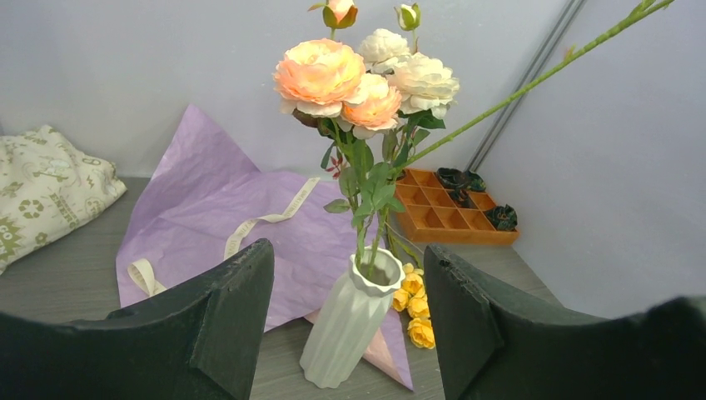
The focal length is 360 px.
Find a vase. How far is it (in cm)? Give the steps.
Location: (359, 300)
Edges: (324, 303), (376, 331)
Apparent size = √((376 − 324)² + (331 − 303)²) = 59 px
Actual size ≈ 7.6 cm
Depth = focal length × actual size ÷ apparent size = 360 × 7.6 ÷ 59 = 46.4 cm
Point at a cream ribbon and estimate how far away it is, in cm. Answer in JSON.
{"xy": [141, 271], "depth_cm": 56.0}
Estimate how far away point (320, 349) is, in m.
0.496
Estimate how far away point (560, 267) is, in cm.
90.1
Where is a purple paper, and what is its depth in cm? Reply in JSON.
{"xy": [209, 191], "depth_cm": 77.0}
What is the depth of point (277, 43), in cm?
70.7
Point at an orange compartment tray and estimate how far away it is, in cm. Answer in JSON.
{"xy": [435, 221], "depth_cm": 93.6}
